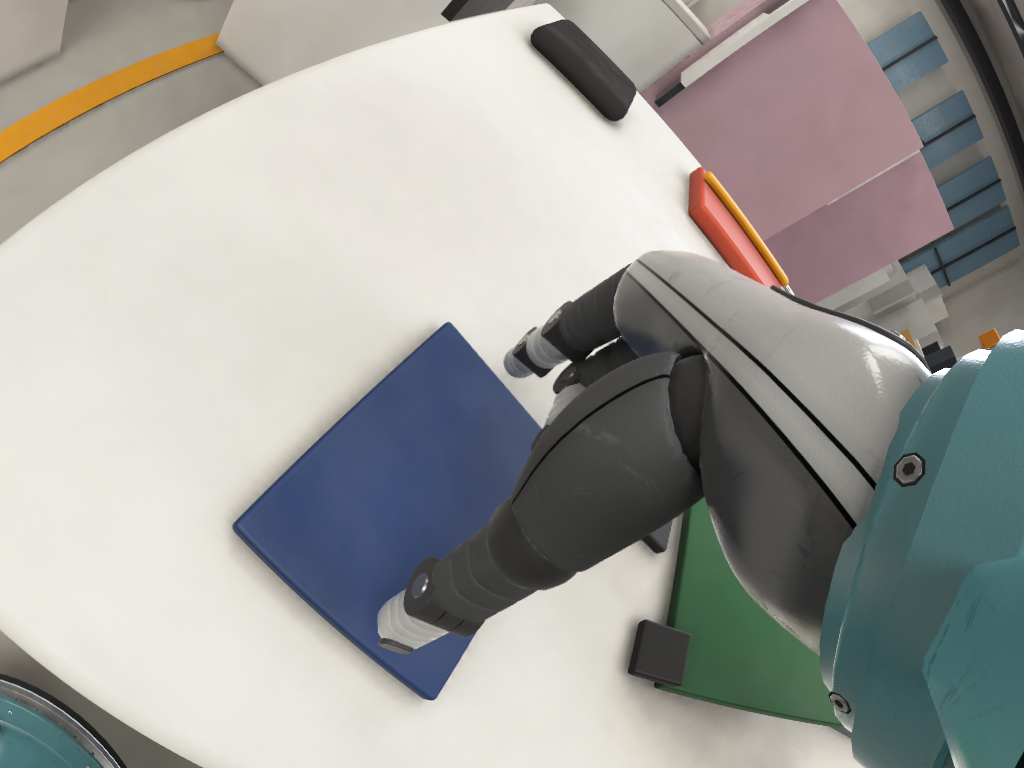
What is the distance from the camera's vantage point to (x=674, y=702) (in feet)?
0.776

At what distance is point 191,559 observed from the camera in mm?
128

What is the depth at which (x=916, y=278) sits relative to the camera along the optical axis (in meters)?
4.435

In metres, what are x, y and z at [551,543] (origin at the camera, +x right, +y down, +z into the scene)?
(0.008, 0.030, 0.095)

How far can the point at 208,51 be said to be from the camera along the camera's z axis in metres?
1.245

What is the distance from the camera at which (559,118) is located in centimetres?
42.8

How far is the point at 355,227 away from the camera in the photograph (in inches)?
8.75

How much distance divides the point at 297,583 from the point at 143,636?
0.052m

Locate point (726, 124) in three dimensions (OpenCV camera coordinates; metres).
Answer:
(0.918, -1.111, 1.886)

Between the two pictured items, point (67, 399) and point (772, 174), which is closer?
point (67, 399)

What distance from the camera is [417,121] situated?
286 mm

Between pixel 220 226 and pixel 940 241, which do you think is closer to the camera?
pixel 220 226

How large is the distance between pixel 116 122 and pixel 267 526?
4.902ft

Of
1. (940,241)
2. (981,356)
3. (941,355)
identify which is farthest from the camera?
(940,241)

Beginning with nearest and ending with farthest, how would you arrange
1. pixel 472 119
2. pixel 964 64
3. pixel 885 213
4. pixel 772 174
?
1. pixel 472 119
2. pixel 772 174
3. pixel 885 213
4. pixel 964 64

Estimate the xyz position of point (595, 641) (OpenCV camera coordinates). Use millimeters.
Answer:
(39, 121, 219)

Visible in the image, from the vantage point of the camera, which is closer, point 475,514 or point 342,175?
point 475,514

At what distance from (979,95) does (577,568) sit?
6.403 m

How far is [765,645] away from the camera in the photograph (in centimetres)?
25.1

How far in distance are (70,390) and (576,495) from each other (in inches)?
5.98

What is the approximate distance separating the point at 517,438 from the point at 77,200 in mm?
209

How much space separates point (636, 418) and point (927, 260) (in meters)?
6.503

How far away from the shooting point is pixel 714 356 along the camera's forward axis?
8.0 cm
